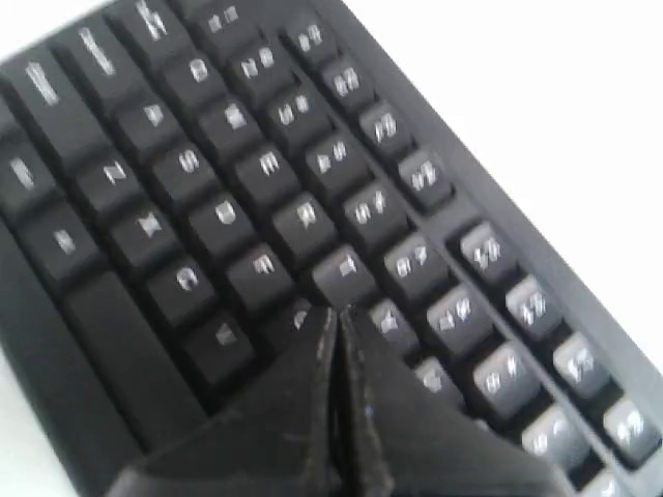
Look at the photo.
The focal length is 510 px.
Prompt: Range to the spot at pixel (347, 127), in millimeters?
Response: 159 mm

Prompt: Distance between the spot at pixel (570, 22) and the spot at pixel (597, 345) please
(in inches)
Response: 5 in

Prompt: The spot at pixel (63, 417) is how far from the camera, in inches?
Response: 5 in

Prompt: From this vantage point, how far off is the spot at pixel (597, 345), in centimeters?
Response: 14 cm

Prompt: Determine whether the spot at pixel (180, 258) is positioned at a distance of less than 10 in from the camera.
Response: yep

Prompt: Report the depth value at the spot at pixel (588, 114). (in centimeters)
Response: 19 cm

